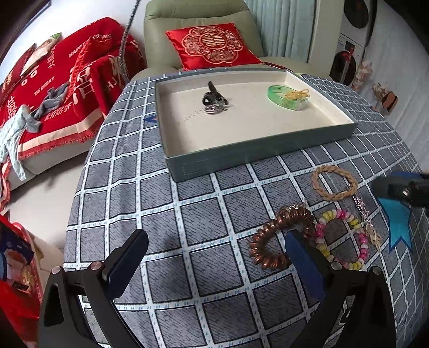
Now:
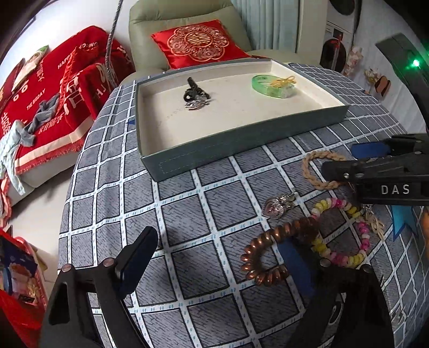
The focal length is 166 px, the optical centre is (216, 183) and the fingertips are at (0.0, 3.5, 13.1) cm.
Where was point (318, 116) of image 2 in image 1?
[328, 132]
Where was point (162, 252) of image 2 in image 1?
[180, 251]
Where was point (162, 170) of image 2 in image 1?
[183, 172]
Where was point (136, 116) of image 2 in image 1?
[155, 115]
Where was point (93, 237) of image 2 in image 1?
[105, 232]
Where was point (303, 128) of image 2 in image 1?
[314, 142]
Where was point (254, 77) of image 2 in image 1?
[270, 87]
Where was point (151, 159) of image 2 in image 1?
[174, 160]
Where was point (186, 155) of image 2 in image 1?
[209, 160]
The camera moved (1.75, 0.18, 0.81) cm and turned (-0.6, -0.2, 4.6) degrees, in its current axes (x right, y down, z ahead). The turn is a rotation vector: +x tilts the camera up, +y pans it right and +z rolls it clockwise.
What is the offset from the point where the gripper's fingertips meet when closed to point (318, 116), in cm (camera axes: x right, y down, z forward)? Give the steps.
Same point in image 1: (328, 132)
Lens distortion: too large to triangulate
Estimated depth ≈ 16.4 cm
Right of the camera ≈ 12.5 cm
Down from the camera ≈ -8.2 cm
From the fingertips = (right, down, depth) - fingertips = (12.5, -8.2, 16.4) - (0.0, 3.5, 13.1) = (12.5, -11.7, 3.3) cm
Between the fingers? no
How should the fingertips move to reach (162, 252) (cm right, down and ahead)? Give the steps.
Same point in image 1: (180, 251)
Lens distortion: too large to triangulate
Estimated depth ≈ 11.4 cm
Right of the camera ≈ -4.2 cm
Down from the camera ≈ 5.4 cm
From the fingertips = (right, down, depth) - fingertips = (-4.2, 5.4, 11.4) - (0.0, 3.5, 13.1) = (-4.2, 1.9, -1.7) cm
Between the fingers? maybe
